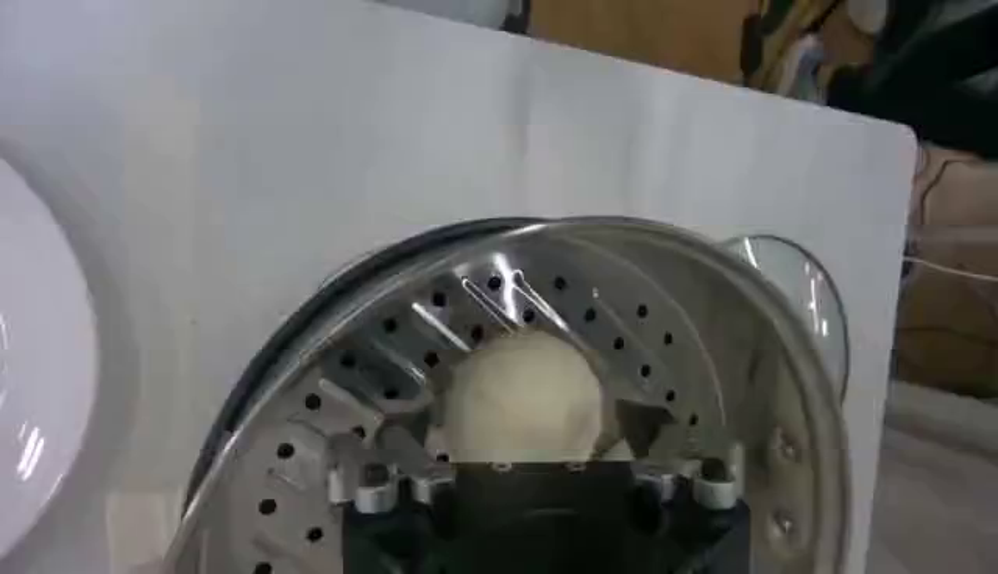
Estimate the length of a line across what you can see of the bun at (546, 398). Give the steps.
Real span ≈ 7.0 cm
Edges: (445, 398), (604, 398)
Apparent span = 604 - 445 = 159 px
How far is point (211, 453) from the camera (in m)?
0.20
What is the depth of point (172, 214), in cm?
31.3
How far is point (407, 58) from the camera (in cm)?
35.8
